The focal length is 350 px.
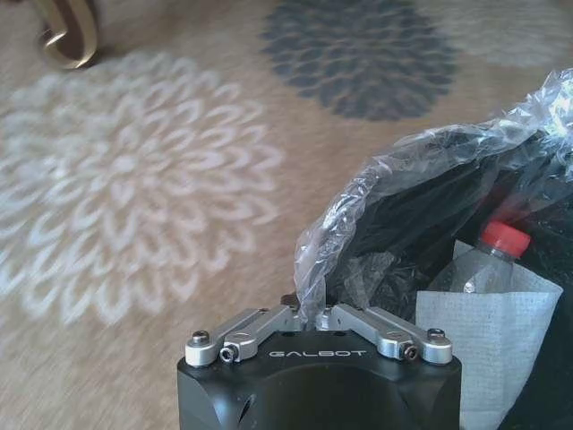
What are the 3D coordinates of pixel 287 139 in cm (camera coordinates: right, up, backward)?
(0.0, 12.6, -55.1)

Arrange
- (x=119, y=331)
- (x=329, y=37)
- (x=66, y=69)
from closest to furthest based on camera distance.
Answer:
(x=119, y=331) < (x=66, y=69) < (x=329, y=37)

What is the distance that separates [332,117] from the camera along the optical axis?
580 millimetres

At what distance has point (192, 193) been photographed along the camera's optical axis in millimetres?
494

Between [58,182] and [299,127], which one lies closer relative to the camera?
[58,182]

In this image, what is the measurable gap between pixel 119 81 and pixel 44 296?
0.346 meters

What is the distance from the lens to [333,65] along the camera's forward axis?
631 mm

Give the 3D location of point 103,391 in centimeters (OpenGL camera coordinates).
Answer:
(-20.1, -18.6, -38.1)

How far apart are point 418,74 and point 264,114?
1.003ft

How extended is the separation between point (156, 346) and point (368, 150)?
411mm

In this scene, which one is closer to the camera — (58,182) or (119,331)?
(119,331)

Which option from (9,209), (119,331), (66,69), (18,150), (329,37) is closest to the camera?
(119,331)

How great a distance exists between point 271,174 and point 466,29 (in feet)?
1.792

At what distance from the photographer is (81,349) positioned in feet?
1.297

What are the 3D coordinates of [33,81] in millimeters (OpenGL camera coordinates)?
(-396, 217, -544)

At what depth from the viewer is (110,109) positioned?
538 mm

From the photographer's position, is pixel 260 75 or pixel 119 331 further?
pixel 260 75

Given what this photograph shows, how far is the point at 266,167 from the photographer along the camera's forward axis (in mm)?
526

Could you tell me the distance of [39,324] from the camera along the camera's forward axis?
0.401 meters

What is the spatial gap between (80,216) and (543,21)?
97.5 cm

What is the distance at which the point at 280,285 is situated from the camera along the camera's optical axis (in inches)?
17.88

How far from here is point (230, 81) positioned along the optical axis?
1.927ft

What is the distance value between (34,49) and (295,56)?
1.414 feet
